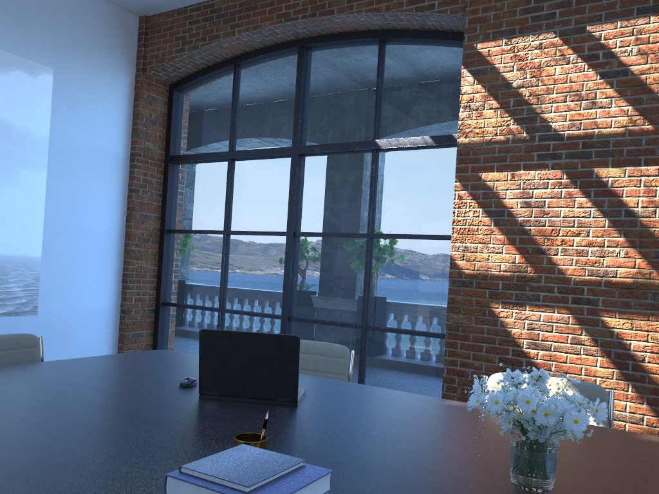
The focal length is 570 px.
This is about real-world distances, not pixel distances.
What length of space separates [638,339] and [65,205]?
5.10 metres

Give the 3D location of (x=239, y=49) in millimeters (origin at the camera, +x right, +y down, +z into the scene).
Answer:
(-932, -2269, 5880)

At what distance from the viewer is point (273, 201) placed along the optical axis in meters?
5.80

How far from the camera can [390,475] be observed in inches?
59.4

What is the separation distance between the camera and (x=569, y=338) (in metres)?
3.86

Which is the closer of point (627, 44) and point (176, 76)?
point (627, 44)

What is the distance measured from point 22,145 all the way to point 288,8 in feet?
8.99

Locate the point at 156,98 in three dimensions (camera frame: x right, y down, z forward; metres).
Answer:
(-1.93, -1.92, 6.38)

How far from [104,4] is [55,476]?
5792mm

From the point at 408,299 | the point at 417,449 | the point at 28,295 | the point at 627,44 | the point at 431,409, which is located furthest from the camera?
the point at 28,295

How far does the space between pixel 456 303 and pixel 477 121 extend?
4.49 ft

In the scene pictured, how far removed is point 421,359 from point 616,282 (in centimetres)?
175

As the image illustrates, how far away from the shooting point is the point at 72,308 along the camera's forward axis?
5.74 metres

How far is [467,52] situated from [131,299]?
13.9ft

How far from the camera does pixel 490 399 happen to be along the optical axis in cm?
142

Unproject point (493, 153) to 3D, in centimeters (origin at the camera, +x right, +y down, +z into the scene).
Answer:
(120, -85, 417)

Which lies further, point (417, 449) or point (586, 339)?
point (586, 339)

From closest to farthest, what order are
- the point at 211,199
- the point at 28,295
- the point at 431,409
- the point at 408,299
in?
the point at 431,409
the point at 408,299
the point at 28,295
the point at 211,199

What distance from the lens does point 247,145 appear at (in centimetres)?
601

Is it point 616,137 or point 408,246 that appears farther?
point 408,246

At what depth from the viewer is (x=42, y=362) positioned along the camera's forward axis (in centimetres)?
278

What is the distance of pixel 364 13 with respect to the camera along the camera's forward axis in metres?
4.84

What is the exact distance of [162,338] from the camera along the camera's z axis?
6.53m
